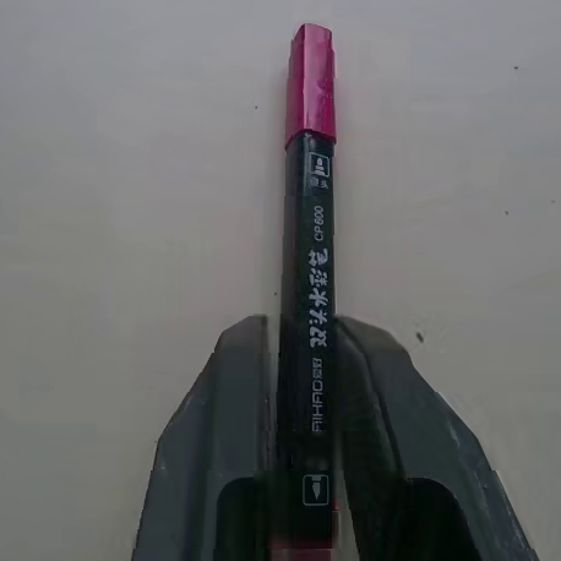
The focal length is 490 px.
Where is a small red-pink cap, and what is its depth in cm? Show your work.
Pixel: (311, 64)
Edge pixels: (288, 83), (333, 83)
Size in the image = 333 - 288 = 45 px
True size ≈ 1.1 cm
Depth = focal length · true size / size in the image = 490 · 1.1 / 45 = 12.0 cm
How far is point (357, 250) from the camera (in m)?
0.114
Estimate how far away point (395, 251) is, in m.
0.114
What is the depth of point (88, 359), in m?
0.100
